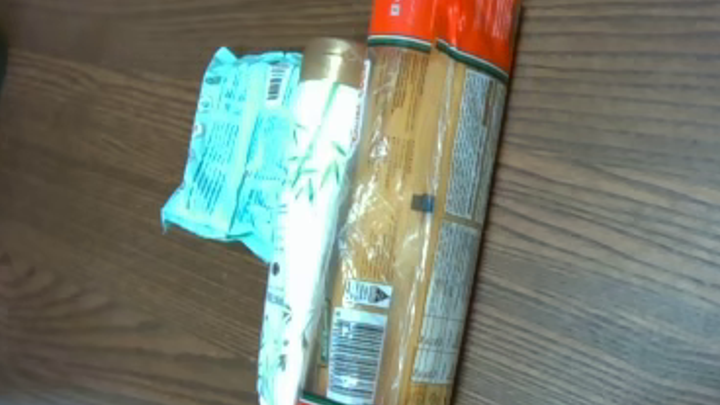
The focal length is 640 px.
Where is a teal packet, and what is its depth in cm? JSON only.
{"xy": [222, 204], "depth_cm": 37.7}
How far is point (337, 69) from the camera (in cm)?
34.5
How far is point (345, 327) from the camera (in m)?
0.305
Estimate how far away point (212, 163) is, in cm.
38.4
